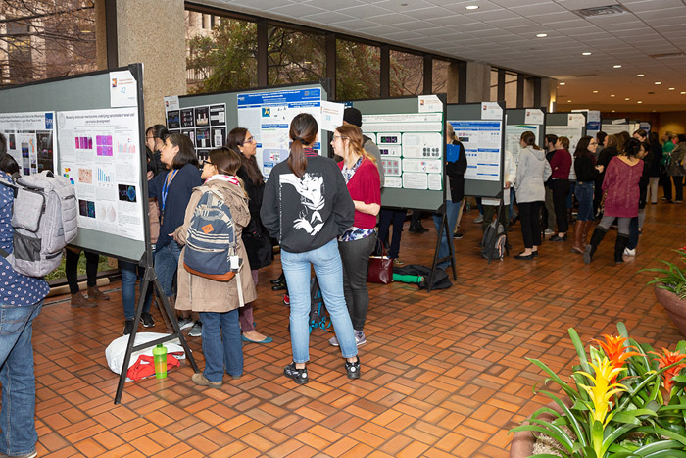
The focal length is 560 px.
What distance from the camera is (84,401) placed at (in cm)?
333

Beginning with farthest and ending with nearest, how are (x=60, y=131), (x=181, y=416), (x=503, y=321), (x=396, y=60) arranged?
(x=396, y=60) > (x=503, y=321) > (x=60, y=131) > (x=181, y=416)

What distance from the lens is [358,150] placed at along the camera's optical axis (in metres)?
3.81

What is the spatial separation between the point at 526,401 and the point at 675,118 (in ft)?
102

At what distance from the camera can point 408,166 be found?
5.78 meters

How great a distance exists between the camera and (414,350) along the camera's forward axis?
4098mm

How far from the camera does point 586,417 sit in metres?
2.04

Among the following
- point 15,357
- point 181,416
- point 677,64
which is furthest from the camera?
point 677,64

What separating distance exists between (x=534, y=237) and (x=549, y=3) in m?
3.00

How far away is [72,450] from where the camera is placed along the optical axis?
280 centimetres

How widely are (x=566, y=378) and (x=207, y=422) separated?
88.1 inches

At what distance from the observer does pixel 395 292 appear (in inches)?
223

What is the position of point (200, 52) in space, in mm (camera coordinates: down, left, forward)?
(-2262, 1829, 7184)

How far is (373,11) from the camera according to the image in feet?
24.7

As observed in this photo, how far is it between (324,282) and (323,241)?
0.28 meters

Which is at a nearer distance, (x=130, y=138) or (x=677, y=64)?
(x=130, y=138)

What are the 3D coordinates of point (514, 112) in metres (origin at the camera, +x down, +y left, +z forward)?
(-1.84, -2.72, 8.84)

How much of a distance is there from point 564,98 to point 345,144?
833 inches

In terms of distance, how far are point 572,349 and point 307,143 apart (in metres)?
2.49

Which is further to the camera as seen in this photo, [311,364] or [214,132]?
[214,132]

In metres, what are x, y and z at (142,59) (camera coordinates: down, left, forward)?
(-1.83, 2.16, 6.05)

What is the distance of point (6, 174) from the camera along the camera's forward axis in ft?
8.30
